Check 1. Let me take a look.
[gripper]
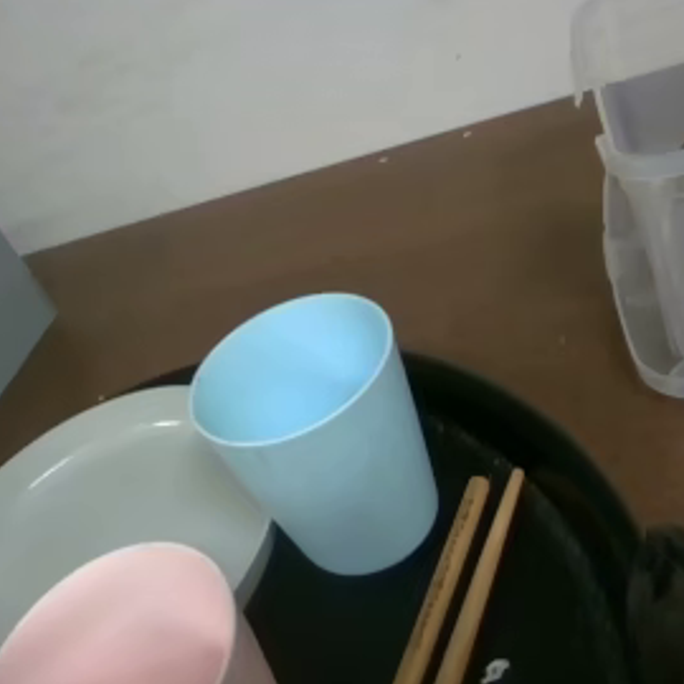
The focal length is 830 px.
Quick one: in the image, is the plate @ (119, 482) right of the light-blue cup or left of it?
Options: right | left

left

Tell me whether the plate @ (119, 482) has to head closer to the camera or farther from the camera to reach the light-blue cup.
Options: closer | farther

closer

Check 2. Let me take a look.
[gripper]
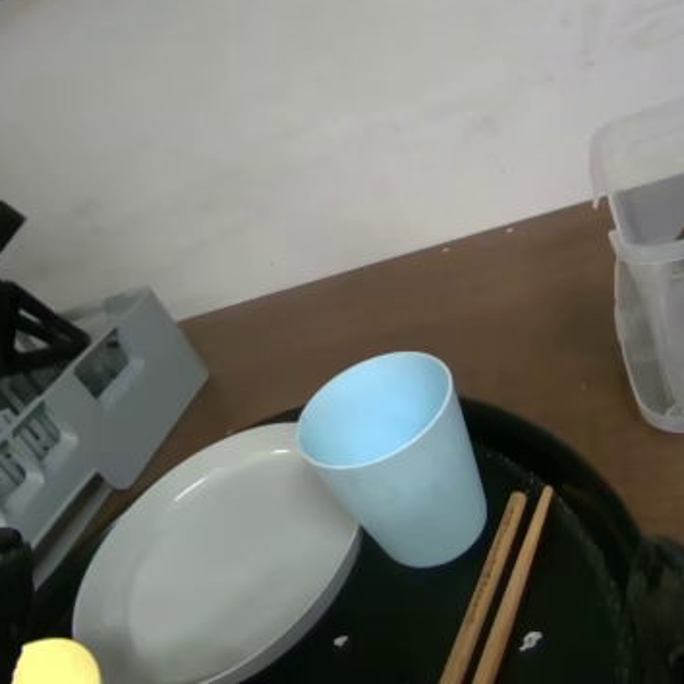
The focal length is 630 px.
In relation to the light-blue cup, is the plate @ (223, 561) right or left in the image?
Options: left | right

left

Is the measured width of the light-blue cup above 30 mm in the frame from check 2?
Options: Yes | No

Yes

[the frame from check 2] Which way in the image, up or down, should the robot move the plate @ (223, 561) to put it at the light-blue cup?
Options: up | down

up

